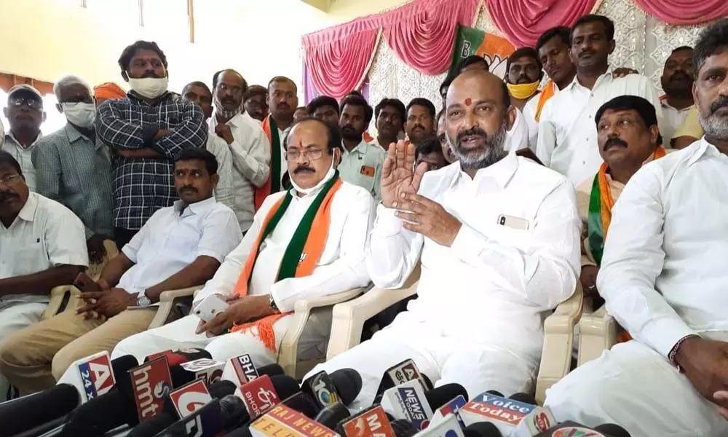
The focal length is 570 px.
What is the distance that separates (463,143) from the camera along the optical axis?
6.97 ft

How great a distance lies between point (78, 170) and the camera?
3578 millimetres

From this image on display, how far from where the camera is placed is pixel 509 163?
209cm

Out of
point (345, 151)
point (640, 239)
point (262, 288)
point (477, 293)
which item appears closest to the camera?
point (640, 239)

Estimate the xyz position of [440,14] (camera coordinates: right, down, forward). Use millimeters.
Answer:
(911, -2423, 6746)

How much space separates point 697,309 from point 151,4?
10.1 meters

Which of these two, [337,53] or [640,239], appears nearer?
[640,239]

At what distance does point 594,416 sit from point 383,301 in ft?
3.63

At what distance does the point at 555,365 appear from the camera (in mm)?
1658

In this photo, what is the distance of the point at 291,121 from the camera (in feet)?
15.4

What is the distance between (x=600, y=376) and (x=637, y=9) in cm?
497

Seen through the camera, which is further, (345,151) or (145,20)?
(145,20)

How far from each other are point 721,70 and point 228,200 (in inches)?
119

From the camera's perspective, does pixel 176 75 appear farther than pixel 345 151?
Yes

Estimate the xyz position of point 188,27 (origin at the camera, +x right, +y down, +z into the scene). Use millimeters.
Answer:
(-3131, -3404, 10125)

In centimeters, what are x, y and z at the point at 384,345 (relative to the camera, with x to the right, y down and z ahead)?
(7, 44, 195)

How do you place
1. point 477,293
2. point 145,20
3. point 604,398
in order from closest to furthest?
1. point 604,398
2. point 477,293
3. point 145,20

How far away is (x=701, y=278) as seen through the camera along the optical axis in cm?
158

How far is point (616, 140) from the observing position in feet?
8.42

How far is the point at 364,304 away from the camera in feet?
7.20

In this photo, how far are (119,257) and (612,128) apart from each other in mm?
2712

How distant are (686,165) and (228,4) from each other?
31.7 feet

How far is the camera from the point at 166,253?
10.1 ft
